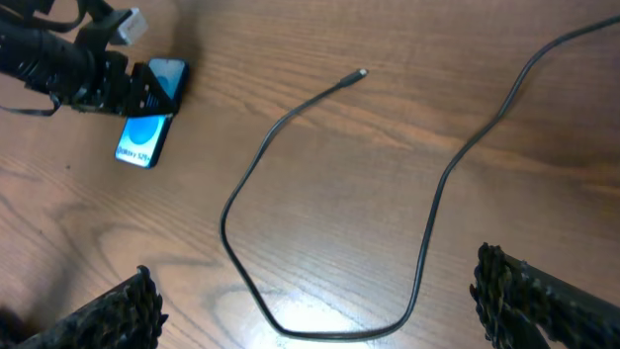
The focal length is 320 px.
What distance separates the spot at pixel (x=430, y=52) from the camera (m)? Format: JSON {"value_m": 0.333}
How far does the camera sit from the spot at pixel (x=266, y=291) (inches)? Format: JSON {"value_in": 13.4}
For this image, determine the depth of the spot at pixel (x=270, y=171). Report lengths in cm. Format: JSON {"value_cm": 36.7}
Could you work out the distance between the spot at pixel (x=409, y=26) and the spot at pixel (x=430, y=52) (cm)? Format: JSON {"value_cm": 4.1}
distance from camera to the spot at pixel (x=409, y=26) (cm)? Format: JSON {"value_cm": 34.7}
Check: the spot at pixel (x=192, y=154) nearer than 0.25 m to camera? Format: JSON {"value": false}
